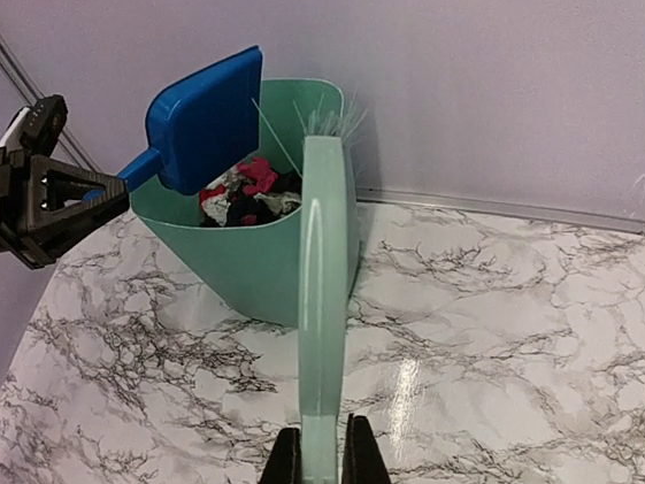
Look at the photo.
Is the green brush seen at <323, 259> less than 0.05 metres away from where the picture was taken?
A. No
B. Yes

A. No

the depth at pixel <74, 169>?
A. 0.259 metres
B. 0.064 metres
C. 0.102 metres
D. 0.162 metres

A. 0.259 metres

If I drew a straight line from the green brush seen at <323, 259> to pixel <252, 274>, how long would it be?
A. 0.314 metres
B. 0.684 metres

A. 0.314 metres

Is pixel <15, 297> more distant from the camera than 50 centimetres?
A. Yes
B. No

A. Yes

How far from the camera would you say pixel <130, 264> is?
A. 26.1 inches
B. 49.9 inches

A. 26.1 inches

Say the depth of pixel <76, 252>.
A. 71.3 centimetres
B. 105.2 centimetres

A. 71.3 centimetres

